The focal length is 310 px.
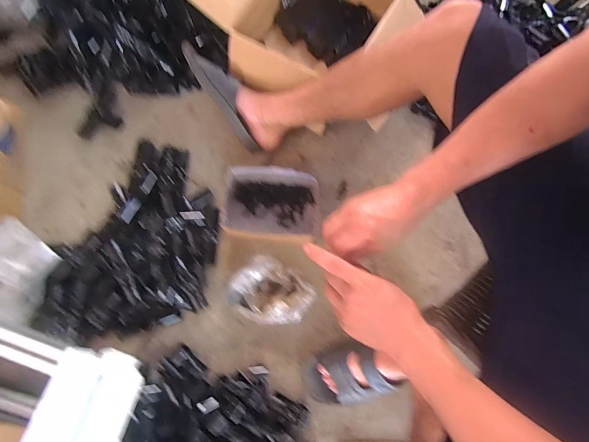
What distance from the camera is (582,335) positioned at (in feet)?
1.28

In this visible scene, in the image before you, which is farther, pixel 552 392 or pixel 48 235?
pixel 48 235

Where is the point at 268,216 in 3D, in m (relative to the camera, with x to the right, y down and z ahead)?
(-0.061, -0.012, 0.718)

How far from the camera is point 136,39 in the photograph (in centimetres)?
72.9

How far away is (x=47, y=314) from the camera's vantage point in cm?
66.5

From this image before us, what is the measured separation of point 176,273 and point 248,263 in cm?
15.2

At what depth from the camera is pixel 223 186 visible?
72.8 centimetres

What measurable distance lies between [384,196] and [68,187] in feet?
2.50

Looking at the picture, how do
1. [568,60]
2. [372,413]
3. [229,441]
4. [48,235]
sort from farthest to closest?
[48,235]
[372,413]
[229,441]
[568,60]

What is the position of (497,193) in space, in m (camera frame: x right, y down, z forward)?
(0.280, -0.037, 0.425)

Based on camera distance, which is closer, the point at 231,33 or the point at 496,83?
the point at 496,83

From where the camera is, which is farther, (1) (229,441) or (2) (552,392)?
(1) (229,441)

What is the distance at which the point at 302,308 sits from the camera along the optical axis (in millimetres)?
646

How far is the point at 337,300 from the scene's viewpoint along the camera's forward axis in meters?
0.40

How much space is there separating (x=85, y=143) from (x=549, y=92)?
912 mm

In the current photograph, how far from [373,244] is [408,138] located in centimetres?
44.4

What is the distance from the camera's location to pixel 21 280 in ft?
2.03

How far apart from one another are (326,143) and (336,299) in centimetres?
45.1

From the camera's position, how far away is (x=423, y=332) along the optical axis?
0.36 meters

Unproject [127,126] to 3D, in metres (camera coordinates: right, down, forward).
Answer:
(-0.425, -0.239, 0.782)

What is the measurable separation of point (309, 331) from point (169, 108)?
638 millimetres

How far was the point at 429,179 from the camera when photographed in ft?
1.23

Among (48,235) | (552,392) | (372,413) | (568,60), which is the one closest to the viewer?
(568,60)
